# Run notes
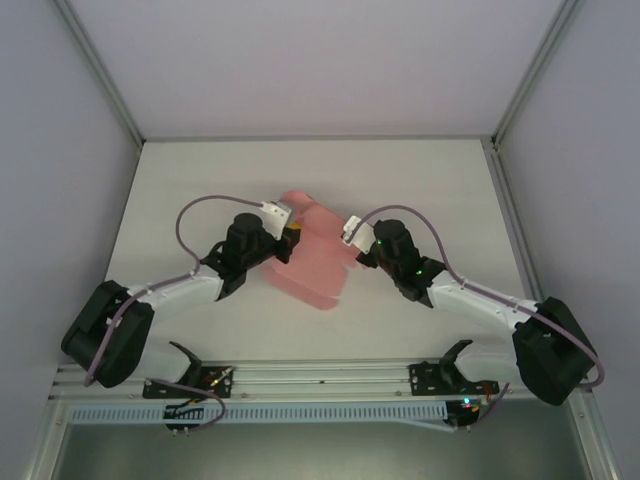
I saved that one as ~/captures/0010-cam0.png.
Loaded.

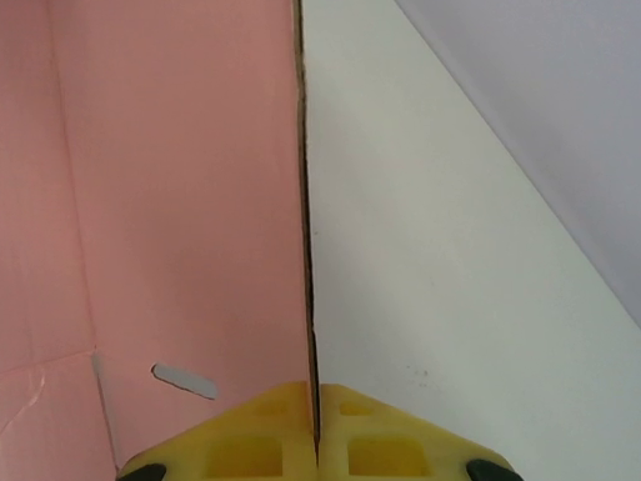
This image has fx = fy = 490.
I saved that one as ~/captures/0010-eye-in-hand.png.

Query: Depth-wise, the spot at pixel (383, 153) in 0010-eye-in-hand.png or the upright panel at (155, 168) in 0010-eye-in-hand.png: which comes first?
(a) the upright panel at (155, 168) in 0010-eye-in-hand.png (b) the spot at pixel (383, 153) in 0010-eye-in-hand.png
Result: (a) the upright panel at (155, 168) in 0010-eye-in-hand.png
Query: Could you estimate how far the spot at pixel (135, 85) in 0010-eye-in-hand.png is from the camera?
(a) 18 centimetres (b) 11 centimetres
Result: (b) 11 centimetres
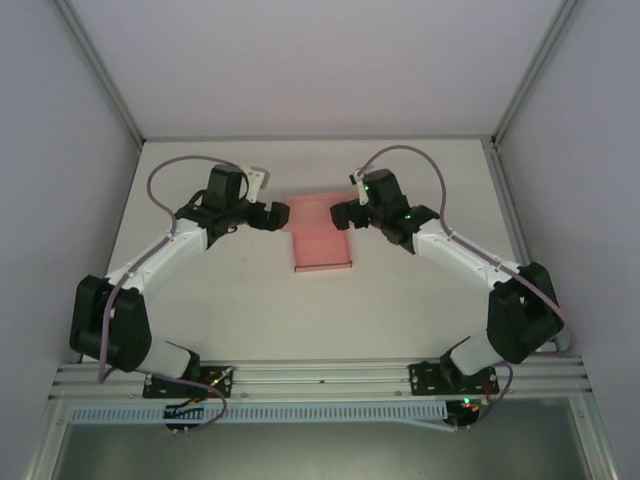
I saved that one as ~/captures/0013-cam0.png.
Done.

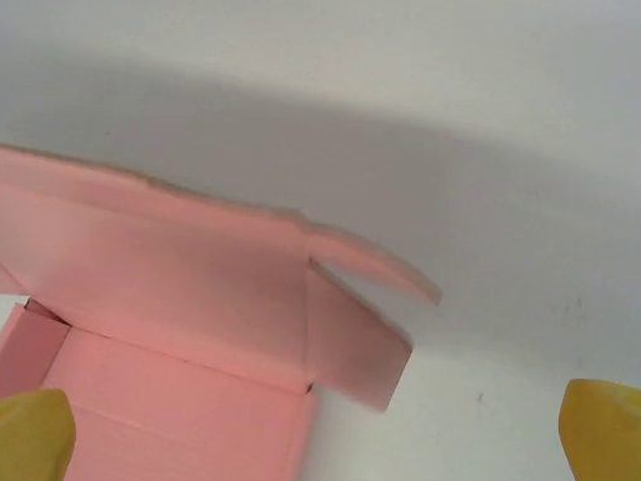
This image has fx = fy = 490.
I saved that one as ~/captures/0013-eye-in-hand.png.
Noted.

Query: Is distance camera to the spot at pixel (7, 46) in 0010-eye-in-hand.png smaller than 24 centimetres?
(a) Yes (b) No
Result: (a) Yes
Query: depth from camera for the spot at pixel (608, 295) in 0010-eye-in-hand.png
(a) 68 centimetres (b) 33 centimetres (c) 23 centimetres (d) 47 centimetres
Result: (d) 47 centimetres
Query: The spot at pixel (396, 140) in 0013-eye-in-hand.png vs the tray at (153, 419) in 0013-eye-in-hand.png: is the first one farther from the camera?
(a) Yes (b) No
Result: (a) Yes
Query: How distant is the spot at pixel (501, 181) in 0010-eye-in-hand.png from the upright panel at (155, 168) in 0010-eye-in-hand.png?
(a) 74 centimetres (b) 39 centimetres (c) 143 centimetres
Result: (b) 39 centimetres
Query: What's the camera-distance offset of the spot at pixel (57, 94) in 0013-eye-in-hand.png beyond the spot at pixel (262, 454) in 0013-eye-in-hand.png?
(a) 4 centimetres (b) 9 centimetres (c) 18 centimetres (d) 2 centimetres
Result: (b) 9 centimetres
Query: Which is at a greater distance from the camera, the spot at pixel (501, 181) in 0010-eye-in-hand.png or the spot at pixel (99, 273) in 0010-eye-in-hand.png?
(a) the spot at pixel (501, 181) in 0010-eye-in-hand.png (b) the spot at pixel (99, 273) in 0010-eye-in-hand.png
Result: (a) the spot at pixel (501, 181) in 0010-eye-in-hand.png
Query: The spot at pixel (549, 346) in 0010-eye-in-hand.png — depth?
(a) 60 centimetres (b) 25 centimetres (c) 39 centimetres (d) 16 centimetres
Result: (c) 39 centimetres
